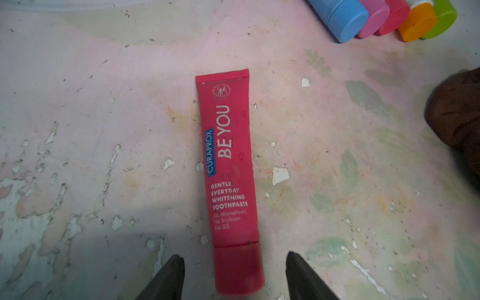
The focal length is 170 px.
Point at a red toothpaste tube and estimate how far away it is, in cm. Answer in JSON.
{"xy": [222, 89], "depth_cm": 12.8}
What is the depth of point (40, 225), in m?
0.101
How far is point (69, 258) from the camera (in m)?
0.098
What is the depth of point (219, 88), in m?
0.129
